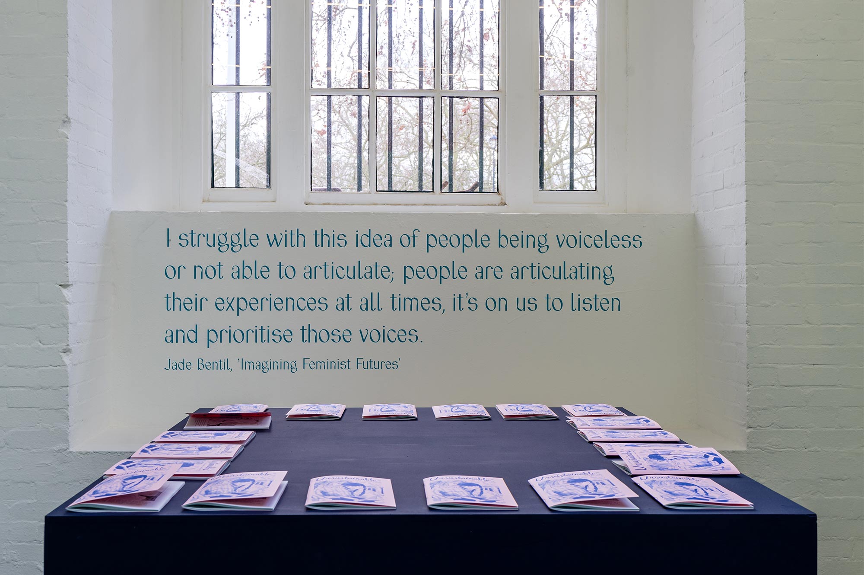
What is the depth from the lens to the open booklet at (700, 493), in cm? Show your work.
Opposite edges: (632, 478), (752, 508)
Real size across the line of sight ~ 25.3 cm
Apparent size = sqrt((752 - 632)**2 + (508 - 478)**2) = 124 px
Focal length ~ 650 px
Depth = focal length * real size / apparent size = 650 * 25.3 / 124 = 132.6 cm
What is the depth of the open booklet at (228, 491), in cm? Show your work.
Opposite edges: (191, 496), (282, 494)
Real size across the line of sight ~ 18.2 cm
Apparent size = sqrt((282 - 191)**2 + (496 - 494)**2) = 91 px
Depth = focal length * real size / apparent size = 650 * 18.2 / 91 = 130.0 cm
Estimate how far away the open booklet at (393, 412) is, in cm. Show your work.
Opposite edges: (362, 411), (416, 411)
Real size across the line of sight ~ 17.5 cm
Apparent size = 416 - 362 = 54 px
Depth = focal length * real size / apparent size = 650 * 17.5 / 54 = 210.6 cm
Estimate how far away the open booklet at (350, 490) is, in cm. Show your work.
Opposite edges: (307, 493), (393, 492)
Real size across the line of sight ~ 17.3 cm
Apparent size = sqrt((393 - 307)**2 + (493 - 492)**2) = 86 px
Depth = focal length * real size / apparent size = 650 * 17.3 / 86 = 130.8 cm
